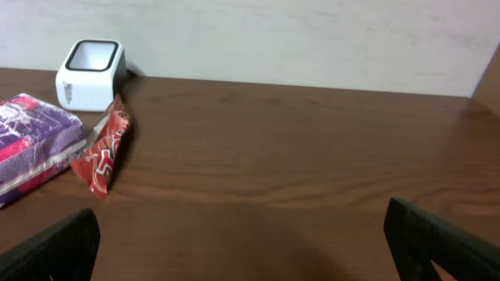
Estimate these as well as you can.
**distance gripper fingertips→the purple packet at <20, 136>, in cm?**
about 31.1 cm

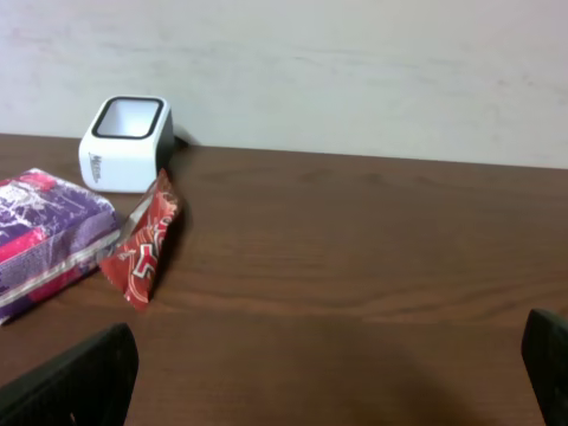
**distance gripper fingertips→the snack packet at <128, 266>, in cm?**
about 27.3 cm

